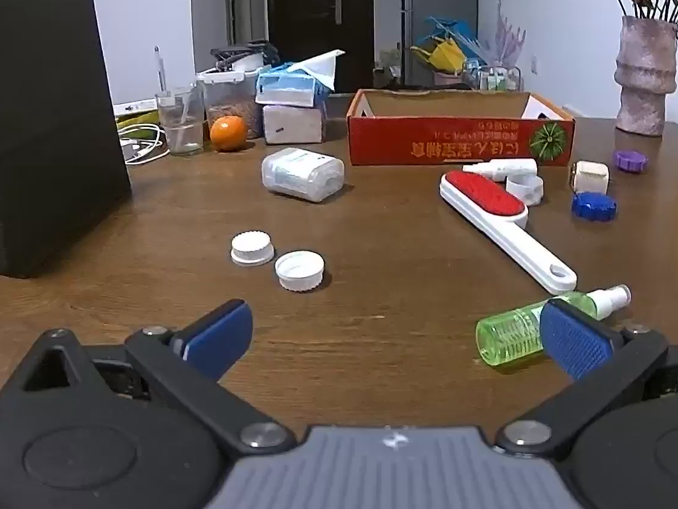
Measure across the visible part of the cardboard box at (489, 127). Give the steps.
Actual size ≈ 32.1 cm
Opposite edges: (348, 127), (574, 127)
Apparent size = 574 - 348 = 226 px
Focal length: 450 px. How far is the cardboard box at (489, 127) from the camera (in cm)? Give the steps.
Distance = focal length · actual size / apparent size = 450 · 32.1 / 226 = 63.9 cm
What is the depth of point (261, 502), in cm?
4.4
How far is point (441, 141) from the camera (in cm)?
62.0
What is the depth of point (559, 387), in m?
0.254
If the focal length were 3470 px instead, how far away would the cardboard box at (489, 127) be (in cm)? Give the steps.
Distance = focal length · actual size / apparent size = 3470 · 32.1 / 226 = 492.9 cm
